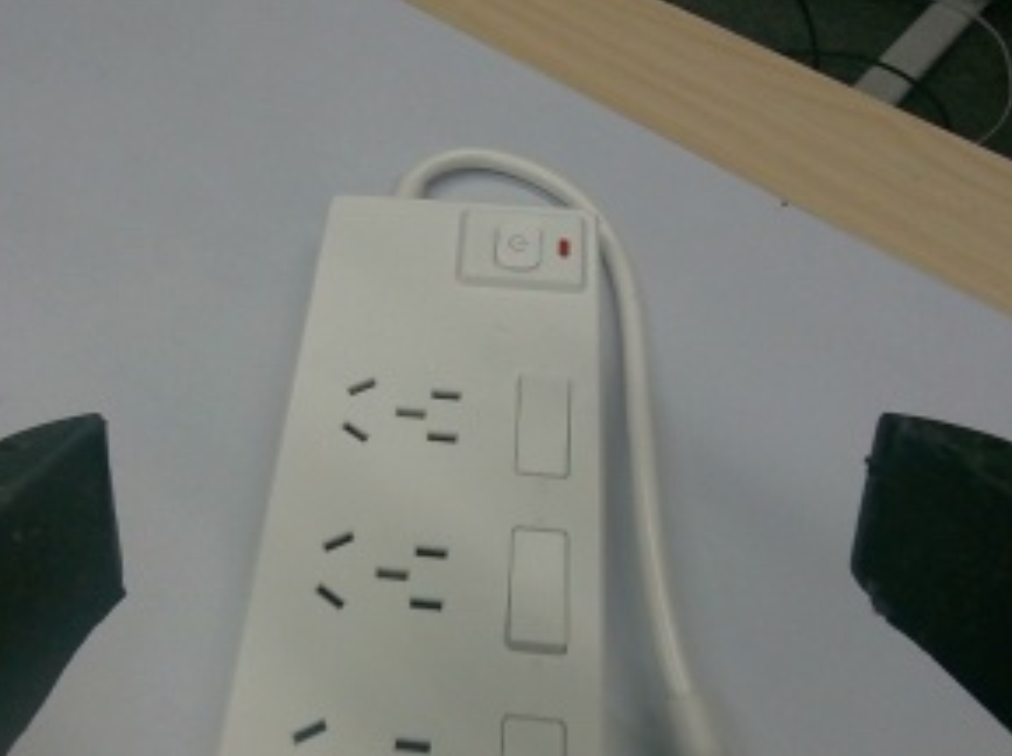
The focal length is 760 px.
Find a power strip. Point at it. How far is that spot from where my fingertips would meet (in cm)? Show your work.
Where the fingertips would meet: pixel (472, 435), depth ≈ 11.2 cm
Power strip: pixel (414, 705), depth ≈ 17.1 cm
Forward = object depth - fingertip depth = 17.1 - 11.2 = 5.9 cm
Right of the fingertips ≈ -0.8 cm
Down from the fingertips ≈ 6.4 cm
Total distance = √(forward² + right² + down²) = √(5.9² + (-0.8)² + 6.4²) = 8.7 cm
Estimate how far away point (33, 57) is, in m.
0.318
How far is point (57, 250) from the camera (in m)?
0.268
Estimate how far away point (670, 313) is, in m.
0.249
